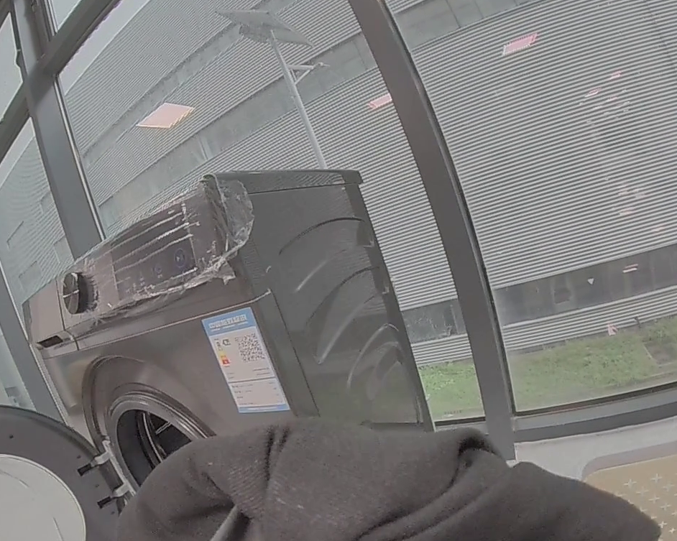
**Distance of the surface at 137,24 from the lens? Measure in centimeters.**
122.1

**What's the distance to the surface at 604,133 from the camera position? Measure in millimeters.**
794

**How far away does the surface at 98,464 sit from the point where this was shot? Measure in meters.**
0.550

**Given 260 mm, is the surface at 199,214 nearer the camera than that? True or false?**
false

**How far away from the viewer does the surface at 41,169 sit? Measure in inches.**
65.8

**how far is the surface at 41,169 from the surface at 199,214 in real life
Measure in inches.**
82.5

